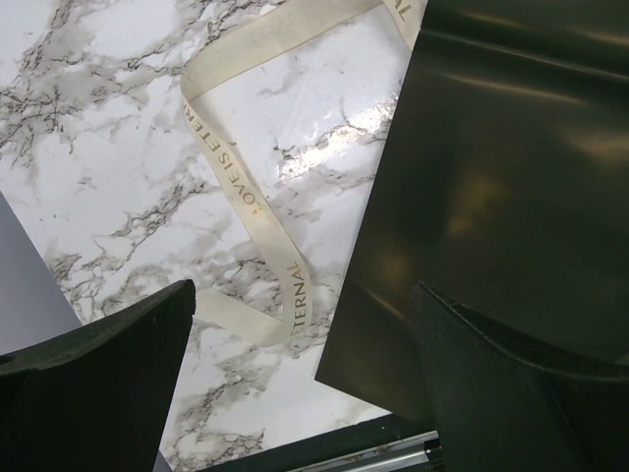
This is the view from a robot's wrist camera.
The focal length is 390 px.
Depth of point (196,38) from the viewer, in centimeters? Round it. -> I'd estimate 27 centimeters.
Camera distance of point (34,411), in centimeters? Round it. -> Approximately 7 centimeters.
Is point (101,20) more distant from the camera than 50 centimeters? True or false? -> False.
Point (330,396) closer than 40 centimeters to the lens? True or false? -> True.
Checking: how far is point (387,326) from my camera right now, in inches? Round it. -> Point (387,326) sits about 11 inches away.
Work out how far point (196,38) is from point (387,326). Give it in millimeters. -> Straight line: 247 millimeters.
